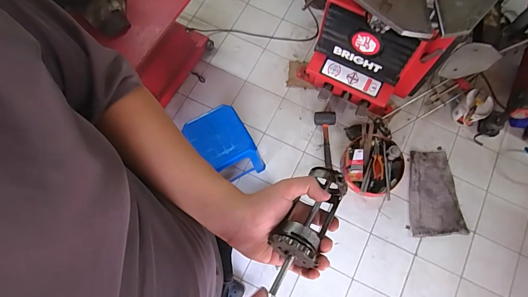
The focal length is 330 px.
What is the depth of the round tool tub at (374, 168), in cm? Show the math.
Edge pixels: (341, 165), (404, 165)
Actual size ≈ 26.6 cm
Size in the image = 404 − 341 = 63 px
Depth = focal length × actual size ÷ size in the image = 330 × 26.6 ÷ 63 = 139.3 cm
